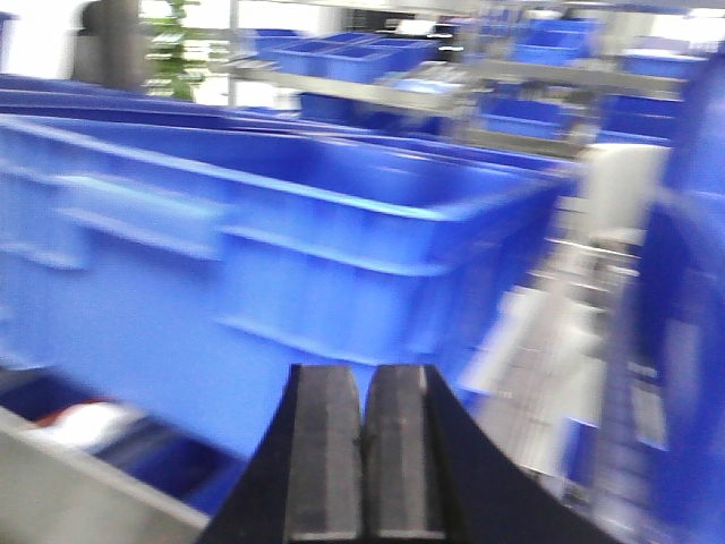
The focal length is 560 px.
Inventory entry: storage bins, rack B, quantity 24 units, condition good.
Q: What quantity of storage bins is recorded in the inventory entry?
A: 24 units
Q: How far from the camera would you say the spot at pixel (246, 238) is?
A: 28.5cm.
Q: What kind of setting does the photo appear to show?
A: It appears to show a storage or work area with racks of containers.
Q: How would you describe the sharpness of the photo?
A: The photo is noticeably blurred across much of the scene.
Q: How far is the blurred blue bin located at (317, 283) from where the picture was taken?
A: 27.4cm.
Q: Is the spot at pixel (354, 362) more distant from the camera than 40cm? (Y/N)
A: N.
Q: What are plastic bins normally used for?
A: Storing and carrying items
